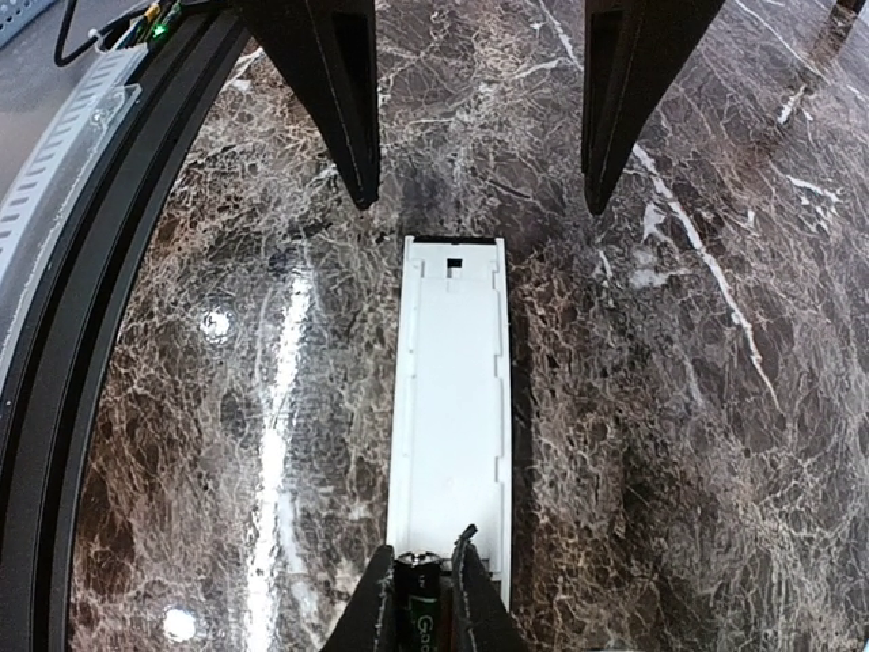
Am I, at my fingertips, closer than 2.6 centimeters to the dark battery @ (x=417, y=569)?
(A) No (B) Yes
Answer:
(B)
